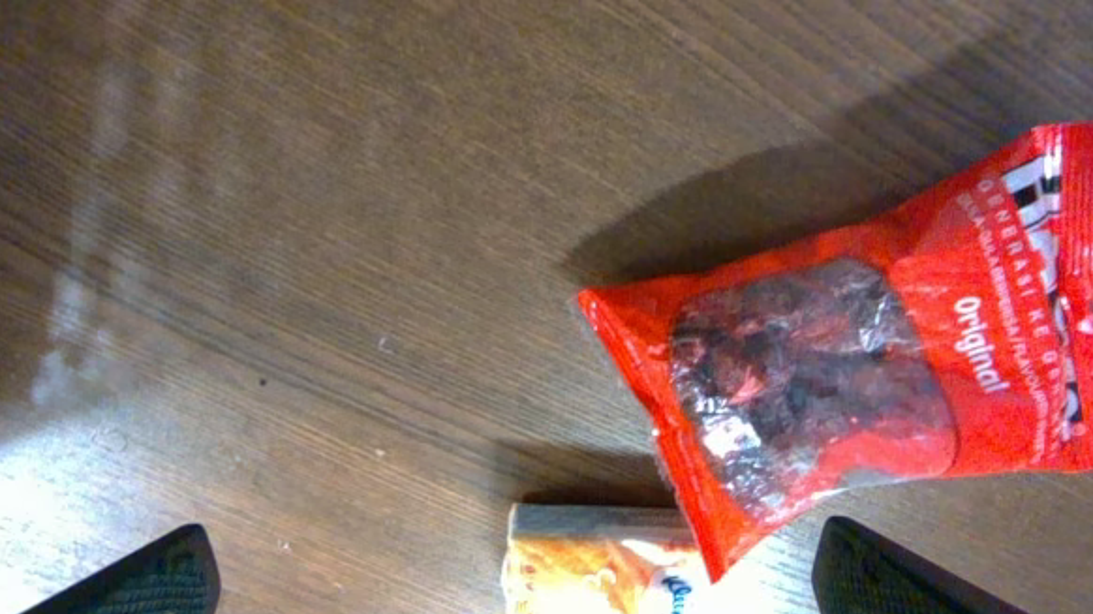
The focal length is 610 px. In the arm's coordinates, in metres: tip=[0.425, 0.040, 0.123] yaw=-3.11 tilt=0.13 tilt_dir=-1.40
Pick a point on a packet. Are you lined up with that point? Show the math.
Packet: pixel (883, 355)
Where the gripper would land: (523, 313)
Offset right in the picture ≈ 0.109 m
Offset up in the picture ≈ 0.001 m
Picture right, in the arm's axes = (cos(yaw), sin(yaw)) = (cos(-3.11), sin(-3.11)) = (-1.000, -0.032)
Picture up, in the arm's axes = (-sin(yaw), cos(yaw)) = (0.032, -1.000)
Move = offset right × picture right + offset up × picture up = 0.109 × (-1.000, -0.032) + 0.001 × (0.032, -1.000) = (-0.109, -0.004) m
Target = tip + move = (0.425, 0.040) + (-0.109, -0.004) = (0.316, 0.036) m
Length of the move = √((-0.109)² + (-0.004)²) = 0.109 m
Lined up (within 0.02 m)? 0.109 ≥ 0.02, so no
